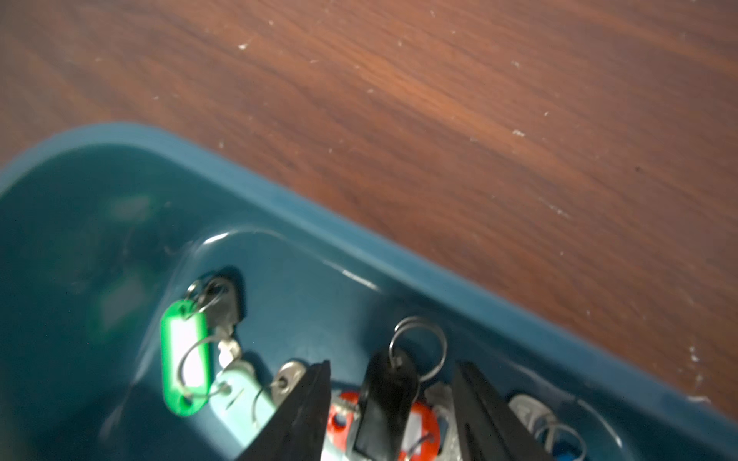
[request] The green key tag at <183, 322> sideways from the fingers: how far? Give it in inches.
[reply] Left by 3.6 inches
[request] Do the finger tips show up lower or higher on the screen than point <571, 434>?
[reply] Higher
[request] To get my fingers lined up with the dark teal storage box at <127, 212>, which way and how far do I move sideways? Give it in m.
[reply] Left by 0.091 metres
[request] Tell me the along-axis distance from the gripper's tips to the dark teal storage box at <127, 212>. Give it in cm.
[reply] 2.2 centimetres
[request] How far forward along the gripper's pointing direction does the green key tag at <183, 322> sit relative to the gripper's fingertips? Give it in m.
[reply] 0.024 metres
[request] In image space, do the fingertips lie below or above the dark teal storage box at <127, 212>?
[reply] Below
